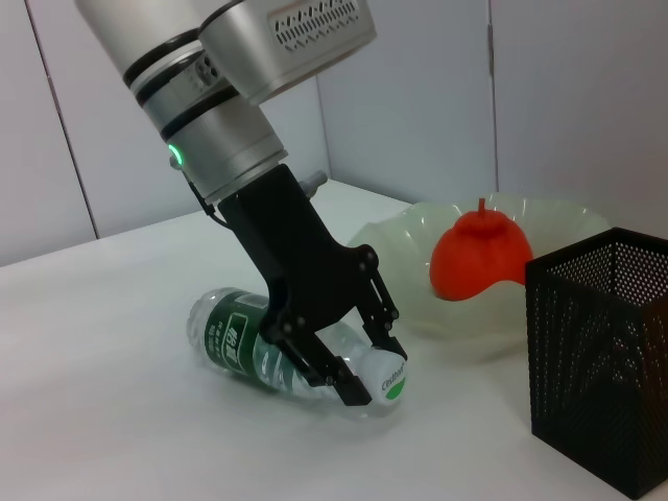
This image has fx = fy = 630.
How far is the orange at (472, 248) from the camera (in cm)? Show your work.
Real size ≈ 8.0 cm
Endpoints: (431, 260), (525, 235)
Apparent size = √((525 − 431)² + (260 − 235)²) = 97 px
Depth = focal length × real size / apparent size = 630 × 8.0 / 97 = 52.0 cm
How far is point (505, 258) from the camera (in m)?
0.512
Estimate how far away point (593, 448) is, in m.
0.335
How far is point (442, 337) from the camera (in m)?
0.495
